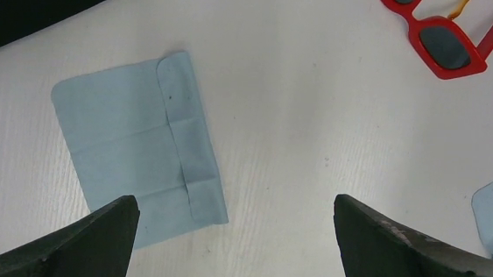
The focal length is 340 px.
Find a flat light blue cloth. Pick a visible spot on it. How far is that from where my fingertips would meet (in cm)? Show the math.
Where the fingertips would meet: at (233, 201), depth ~ 14.9 cm
Flat light blue cloth: at (138, 145), depth ~ 25.9 cm
Ahead = object depth - fingertip depth = 25.9 - 14.9 = 11.0 cm
Right of the fingertips ~ -7.3 cm
Down from the fingertips ~ -2.8 cm
Total distance = sqrt(ahead**2 + right**2 + down**2) = sqrt(11.0**2 + (-7.3)**2 + (-2.8)**2) = 13.5 cm
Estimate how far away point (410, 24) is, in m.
0.29
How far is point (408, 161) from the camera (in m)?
0.32
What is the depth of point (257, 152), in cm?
28.4
